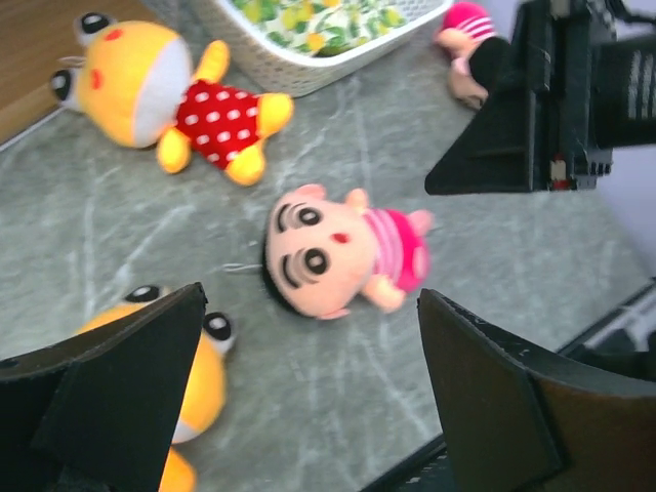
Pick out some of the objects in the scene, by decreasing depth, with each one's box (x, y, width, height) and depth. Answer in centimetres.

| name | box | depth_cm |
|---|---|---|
| pink plush doll | [434, 2, 63, 108] | 58.2 |
| white plastic basket | [190, 0, 263, 97] | 42.4 |
| orange plush toy | [51, 12, 242, 174] | 34.0 |
| pink plush doll | [262, 184, 171, 136] | 32.9 |
| orange plush toy | [76, 285, 160, 207] | 27.0 |

